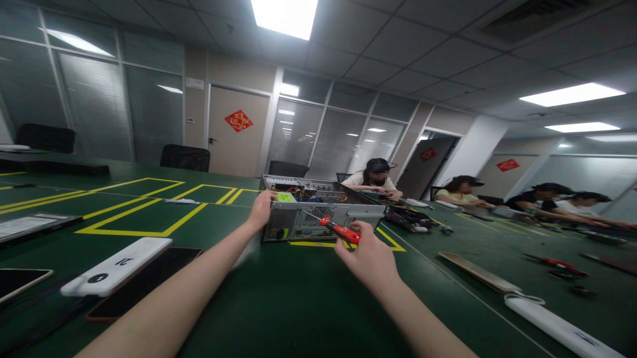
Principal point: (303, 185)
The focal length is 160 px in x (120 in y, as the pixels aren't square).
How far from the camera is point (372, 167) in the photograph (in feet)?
4.49

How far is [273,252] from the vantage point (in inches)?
18.05

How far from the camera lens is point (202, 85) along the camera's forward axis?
2.34 metres

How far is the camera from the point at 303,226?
47.5cm

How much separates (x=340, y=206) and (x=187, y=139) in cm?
315.5

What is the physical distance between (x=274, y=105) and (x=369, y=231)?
3074 mm

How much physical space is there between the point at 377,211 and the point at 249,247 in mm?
431

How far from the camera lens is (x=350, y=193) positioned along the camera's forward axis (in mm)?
759

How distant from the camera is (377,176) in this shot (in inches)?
55.35

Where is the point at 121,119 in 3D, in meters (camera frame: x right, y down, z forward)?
(-2.583, -1.235, 2.229)

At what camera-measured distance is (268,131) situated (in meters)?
2.79

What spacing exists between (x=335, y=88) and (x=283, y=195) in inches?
128.10

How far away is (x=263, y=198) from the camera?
1.342ft

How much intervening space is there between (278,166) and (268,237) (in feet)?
4.49

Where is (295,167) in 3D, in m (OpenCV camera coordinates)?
(-0.084, -0.272, 1.776)

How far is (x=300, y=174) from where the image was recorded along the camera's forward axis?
1.76 meters

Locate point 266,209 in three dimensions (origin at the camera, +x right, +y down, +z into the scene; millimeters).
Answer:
(-93, 82, 394)

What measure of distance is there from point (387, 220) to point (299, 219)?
0.51 meters
